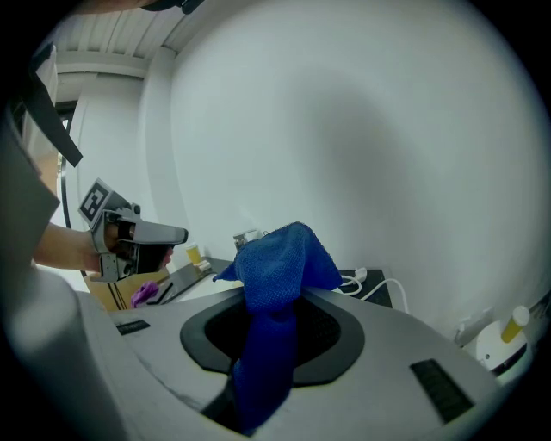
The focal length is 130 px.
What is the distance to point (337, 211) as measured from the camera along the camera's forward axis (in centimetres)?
42.1

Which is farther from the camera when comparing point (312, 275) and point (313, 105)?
point (313, 105)

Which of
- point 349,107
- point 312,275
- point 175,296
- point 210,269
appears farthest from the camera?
point 210,269

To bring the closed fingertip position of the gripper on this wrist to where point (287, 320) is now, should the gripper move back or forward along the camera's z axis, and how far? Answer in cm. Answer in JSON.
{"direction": "back", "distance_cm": 2.7}

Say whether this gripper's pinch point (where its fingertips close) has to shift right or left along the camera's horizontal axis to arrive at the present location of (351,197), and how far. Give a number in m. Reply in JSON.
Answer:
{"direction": "right", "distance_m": 0.263}

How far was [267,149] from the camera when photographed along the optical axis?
0.501 metres

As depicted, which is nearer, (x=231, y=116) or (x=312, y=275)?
(x=312, y=275)

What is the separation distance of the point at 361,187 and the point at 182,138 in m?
1.189

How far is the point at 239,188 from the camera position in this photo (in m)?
0.611

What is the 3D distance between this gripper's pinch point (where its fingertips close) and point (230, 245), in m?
0.702

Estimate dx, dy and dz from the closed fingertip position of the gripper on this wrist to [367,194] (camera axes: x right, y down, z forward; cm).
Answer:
(30.7, -13.2, 25.7)

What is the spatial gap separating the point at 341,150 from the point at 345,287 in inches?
17.67

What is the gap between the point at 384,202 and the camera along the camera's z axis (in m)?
0.341

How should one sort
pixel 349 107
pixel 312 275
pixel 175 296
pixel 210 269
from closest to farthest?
pixel 312 275, pixel 349 107, pixel 175 296, pixel 210 269

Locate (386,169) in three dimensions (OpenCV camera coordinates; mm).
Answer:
(348, -154, 317)

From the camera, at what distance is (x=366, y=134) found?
0.320 m

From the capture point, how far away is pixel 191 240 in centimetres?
100.0

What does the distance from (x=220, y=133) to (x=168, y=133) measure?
2.536 ft

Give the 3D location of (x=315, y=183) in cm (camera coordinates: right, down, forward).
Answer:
(14.7, -12.3, 43.9)

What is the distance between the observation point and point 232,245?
73.6cm

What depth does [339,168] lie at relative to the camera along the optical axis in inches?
15.35

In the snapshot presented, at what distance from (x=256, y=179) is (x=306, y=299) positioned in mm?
539

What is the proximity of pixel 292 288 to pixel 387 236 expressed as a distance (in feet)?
1.497

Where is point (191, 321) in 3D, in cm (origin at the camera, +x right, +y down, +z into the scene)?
(-4.0, 5.0, 4.7)

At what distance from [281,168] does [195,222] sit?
80.1 centimetres

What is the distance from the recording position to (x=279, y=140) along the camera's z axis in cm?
46.5
